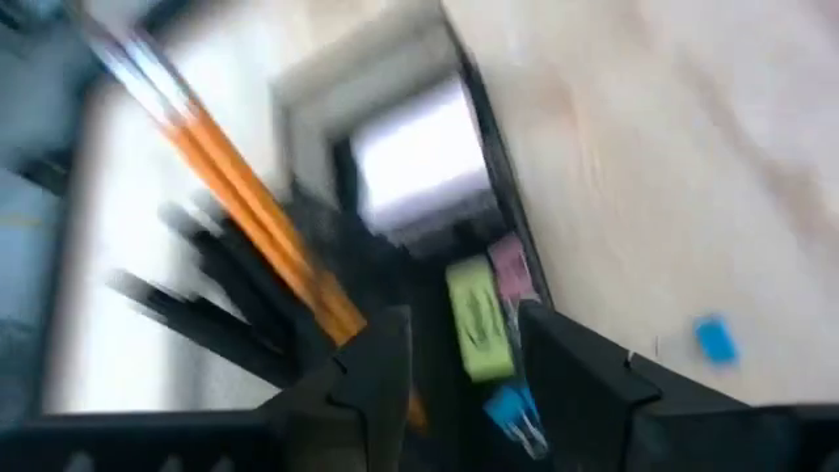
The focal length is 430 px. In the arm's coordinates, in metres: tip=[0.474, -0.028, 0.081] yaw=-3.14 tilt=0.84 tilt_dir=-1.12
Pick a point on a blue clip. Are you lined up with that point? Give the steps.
Blue clip: at (511, 407)
Going straight down, the gripper lands at: (536, 355)
Error right in the image ≈ -0.010 m
Error up in the image ≈ -0.021 m
Image right, in the arm's axes = (cos(yaw), sin(yaw)) = (cos(-3.14), sin(-3.14)) = (-1.000, -0.002)
Image up, in the arm's axes = (-sin(yaw), cos(yaw)) = (0.002, -1.000)
Move = error right × image right + error up × image up = -0.010 × (-1.000, -0.002) + (-0.021) × (0.002, -1.000) = (0.010, 0.021) m
Target = tip + move = (0.474, -0.028) + (0.010, 0.021) = (0.484, -0.007) m
Length of the move = √(0.010² + 0.021²) = 0.023 m
Lined up (within 0.02 m)? 0.023 ≥ 0.02, so no
